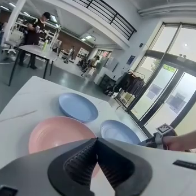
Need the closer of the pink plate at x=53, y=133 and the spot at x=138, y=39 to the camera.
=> The pink plate at x=53, y=133
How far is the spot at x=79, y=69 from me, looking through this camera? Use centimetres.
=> 525 centimetres
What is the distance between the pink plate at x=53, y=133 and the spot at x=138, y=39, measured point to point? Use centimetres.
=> 494 centimetres
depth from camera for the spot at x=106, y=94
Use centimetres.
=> 392 centimetres
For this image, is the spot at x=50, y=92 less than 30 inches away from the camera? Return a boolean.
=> True
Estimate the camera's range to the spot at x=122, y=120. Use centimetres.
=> 260 centimetres
